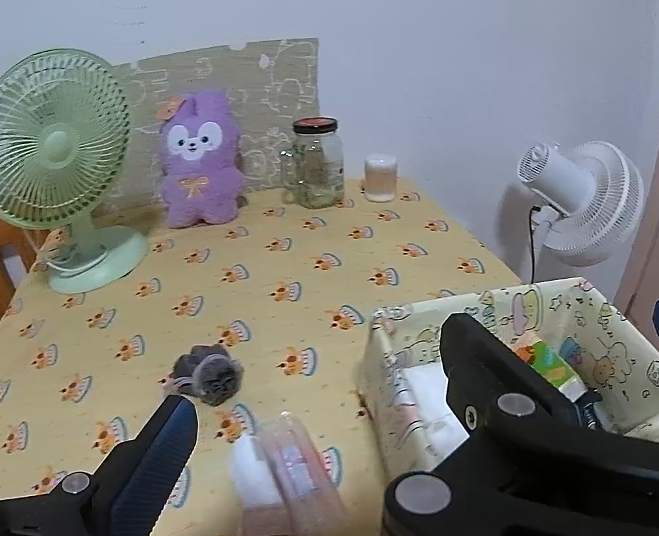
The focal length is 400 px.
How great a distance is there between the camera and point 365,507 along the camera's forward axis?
0.793ft

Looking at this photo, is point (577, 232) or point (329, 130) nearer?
point (329, 130)

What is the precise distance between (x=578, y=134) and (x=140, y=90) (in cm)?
99.0

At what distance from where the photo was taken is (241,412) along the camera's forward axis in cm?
31.9

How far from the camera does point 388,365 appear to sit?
229 millimetres

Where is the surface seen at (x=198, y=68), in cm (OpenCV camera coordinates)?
(-22.3, -33.9, 59.8)

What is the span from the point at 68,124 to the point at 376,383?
1.353 ft

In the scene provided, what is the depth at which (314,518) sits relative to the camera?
0.23m

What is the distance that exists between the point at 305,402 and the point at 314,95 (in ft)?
1.80

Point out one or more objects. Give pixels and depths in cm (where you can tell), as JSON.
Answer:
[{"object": "clear-wrapped soft pack", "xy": [286, 474]}, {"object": "yellow tablecloth", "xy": [222, 276], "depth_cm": 49.8}]

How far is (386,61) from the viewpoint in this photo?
67.2 cm

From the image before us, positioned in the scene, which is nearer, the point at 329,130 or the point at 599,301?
the point at 599,301

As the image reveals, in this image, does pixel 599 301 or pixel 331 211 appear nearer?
pixel 599 301

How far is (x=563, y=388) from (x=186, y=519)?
0.929 feet

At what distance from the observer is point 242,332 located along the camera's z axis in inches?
16.05

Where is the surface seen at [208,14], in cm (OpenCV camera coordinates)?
(-20.5, -42.3, 55.4)

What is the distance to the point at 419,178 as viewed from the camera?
32.11 inches

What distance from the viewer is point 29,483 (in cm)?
23.8
